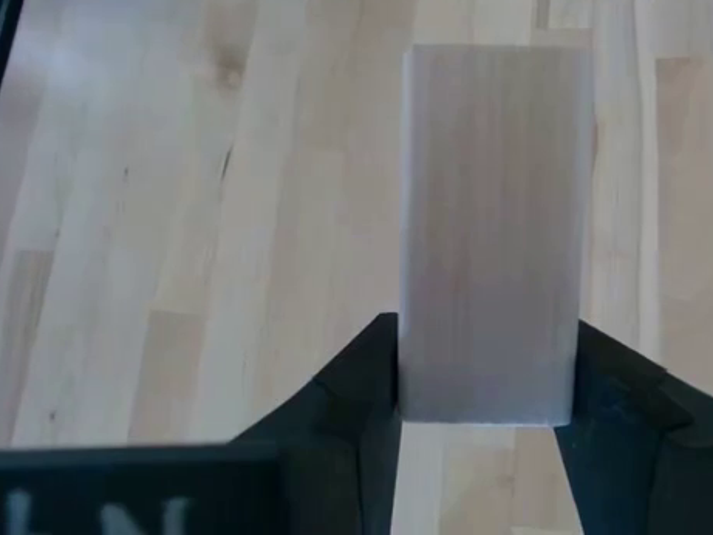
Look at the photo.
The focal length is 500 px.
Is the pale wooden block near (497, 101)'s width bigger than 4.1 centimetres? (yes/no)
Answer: no
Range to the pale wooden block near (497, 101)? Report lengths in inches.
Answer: about 3.3 inches
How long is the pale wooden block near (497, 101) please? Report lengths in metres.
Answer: about 0.065 metres
